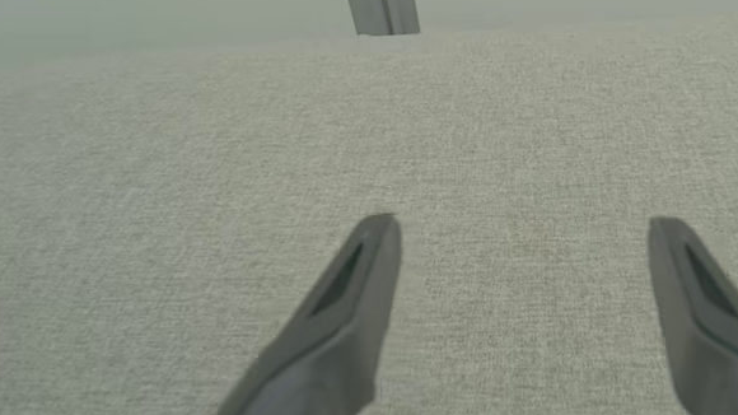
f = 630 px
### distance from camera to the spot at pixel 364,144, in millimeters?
About 301 mm.

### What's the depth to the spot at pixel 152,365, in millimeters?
The camera is 227 mm from the spot at pixel 152,365.

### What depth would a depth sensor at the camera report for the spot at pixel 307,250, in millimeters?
Around 252 mm.

